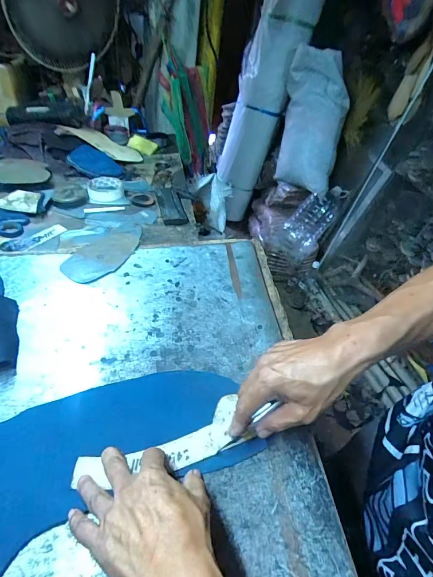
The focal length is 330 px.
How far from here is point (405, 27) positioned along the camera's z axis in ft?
4.36

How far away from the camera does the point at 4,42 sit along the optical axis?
3.435 feet

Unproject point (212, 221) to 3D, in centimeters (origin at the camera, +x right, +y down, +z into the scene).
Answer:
(-1.3, -23.8, 118.4)

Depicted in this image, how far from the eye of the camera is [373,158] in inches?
68.71

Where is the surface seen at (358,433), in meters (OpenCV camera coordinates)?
(0.286, 0.292, 0.667)

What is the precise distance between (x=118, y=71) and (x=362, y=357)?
5.375 ft

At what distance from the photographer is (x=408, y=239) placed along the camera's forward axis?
5.164 ft

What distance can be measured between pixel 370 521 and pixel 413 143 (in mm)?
1619

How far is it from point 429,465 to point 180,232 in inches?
22.62

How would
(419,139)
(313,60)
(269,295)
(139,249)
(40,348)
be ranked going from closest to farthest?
(40,348) → (269,295) → (139,249) → (419,139) → (313,60)

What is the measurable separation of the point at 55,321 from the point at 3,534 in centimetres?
26.1

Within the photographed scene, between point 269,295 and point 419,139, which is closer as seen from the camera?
point 269,295

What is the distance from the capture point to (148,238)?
0.69m

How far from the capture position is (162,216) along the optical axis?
755 mm

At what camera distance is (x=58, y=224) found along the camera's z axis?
27.53 inches

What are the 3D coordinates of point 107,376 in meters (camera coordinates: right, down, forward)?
(-0.142, 0.115, 0.434)

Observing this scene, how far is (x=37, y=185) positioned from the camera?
0.82 meters

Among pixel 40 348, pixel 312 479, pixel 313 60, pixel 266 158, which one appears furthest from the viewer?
pixel 266 158

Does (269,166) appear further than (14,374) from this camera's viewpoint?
Yes

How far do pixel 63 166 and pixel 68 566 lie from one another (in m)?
0.92

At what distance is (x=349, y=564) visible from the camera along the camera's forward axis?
30.6 centimetres

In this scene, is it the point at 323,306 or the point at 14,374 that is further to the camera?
the point at 323,306

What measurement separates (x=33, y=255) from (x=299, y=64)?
1888 mm
